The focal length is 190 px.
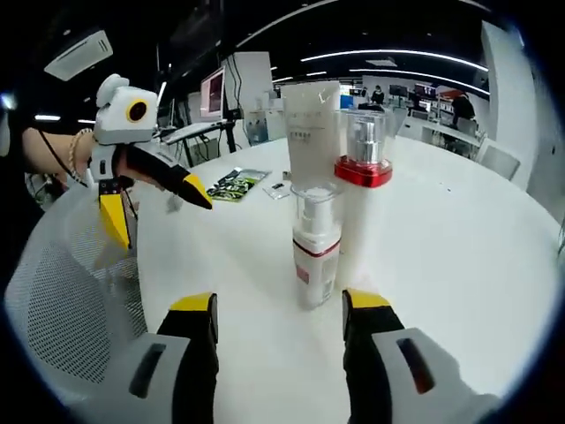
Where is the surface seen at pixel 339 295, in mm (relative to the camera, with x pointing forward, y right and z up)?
(174, 61, -86)

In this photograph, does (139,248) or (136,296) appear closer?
(136,296)

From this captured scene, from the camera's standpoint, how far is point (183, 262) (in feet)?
0.767

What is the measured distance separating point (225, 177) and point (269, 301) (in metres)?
0.370

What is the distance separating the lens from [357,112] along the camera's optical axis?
0.343ft

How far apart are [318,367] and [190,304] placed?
4.60 inches

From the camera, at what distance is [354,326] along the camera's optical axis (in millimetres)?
68

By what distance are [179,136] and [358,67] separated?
226.16 inches

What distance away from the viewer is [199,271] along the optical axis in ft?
0.718

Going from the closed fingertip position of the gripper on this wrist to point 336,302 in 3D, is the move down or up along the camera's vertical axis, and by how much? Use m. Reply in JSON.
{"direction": "down", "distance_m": 0.036}

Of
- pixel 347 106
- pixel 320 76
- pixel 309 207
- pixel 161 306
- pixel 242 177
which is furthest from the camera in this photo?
pixel 320 76

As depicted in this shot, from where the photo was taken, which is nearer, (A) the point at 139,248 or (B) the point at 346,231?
(B) the point at 346,231

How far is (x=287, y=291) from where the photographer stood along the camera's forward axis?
187 millimetres

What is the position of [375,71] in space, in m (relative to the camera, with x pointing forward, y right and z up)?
(3.727, 2.759, 4.065)

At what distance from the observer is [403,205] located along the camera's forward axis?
0.290m

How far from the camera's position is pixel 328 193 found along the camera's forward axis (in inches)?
4.18

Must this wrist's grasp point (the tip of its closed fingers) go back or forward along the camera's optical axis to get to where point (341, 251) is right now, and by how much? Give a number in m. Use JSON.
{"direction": "forward", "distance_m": 0.027}

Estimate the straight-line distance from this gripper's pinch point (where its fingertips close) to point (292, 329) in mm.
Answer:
58

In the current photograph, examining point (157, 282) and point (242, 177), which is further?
point (242, 177)

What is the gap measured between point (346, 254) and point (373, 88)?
5.923 meters

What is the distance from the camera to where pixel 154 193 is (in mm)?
470

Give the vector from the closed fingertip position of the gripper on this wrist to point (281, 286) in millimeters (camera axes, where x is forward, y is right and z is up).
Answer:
(66, -10, -26)

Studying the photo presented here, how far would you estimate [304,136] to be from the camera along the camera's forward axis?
0.479 feet

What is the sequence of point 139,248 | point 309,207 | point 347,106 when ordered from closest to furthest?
point 309,207, point 139,248, point 347,106

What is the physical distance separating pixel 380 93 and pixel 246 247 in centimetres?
585.1

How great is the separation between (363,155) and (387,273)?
149 mm

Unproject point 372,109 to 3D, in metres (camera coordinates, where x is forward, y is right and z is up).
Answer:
(2.068, 1.265, 1.411)
